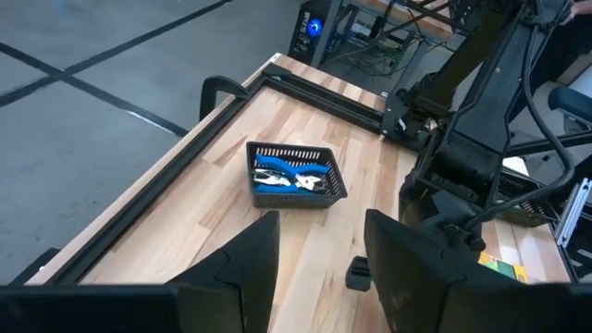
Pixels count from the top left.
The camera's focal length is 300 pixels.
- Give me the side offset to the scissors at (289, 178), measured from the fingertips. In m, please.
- Roughly 0.027 m left for the scissors at (289, 178).
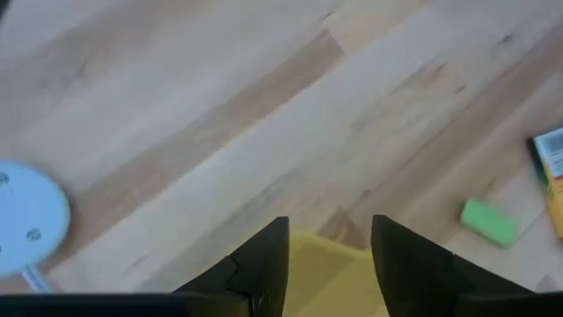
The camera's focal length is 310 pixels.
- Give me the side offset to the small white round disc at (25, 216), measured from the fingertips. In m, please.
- Roughly 0.177 m left for the small white round disc at (25, 216).
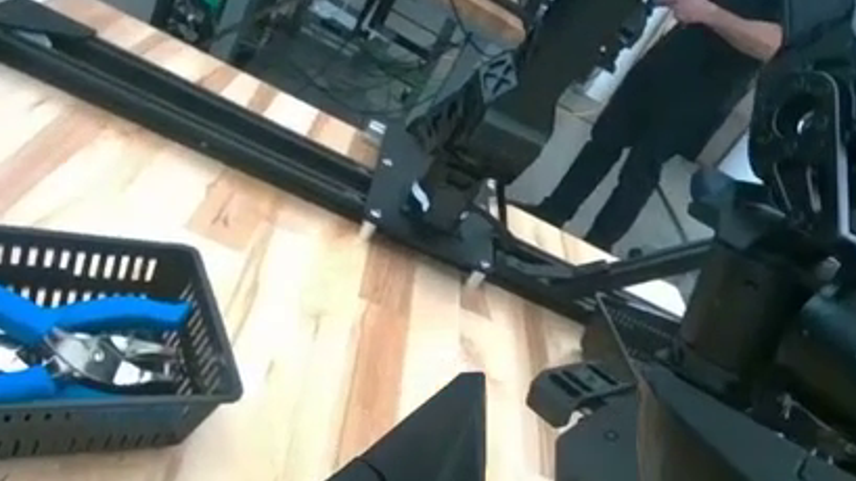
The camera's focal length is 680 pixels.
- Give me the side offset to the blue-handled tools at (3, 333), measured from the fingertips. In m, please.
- Roughly 0.242 m left for the blue-handled tools at (3, 333).
